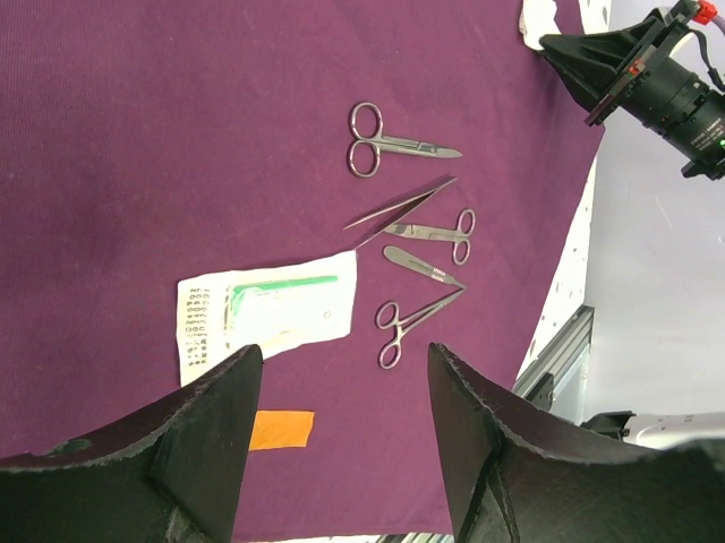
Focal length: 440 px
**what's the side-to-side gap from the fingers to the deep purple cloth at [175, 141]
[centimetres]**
left 8.1cm

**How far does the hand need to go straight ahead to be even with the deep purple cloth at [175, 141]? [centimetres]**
10.0cm

